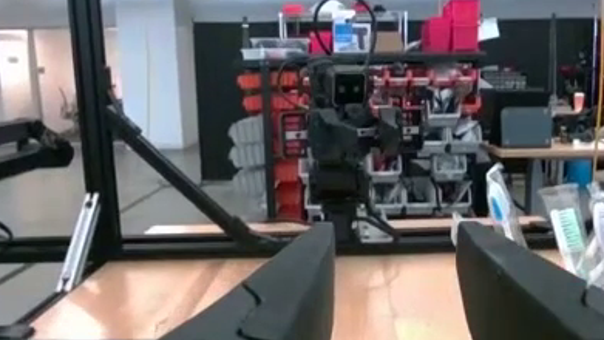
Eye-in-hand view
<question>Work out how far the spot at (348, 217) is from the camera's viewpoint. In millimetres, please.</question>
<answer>767 millimetres</answer>
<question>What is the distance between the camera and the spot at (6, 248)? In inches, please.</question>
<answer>32.6 inches</answer>
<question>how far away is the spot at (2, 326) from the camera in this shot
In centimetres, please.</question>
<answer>58.4 centimetres</answer>
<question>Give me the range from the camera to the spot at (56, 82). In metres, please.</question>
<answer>5.156 metres</answer>
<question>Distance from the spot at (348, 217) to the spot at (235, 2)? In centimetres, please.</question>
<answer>500.9 centimetres</answer>
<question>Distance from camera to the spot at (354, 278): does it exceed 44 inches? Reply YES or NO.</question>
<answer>NO</answer>
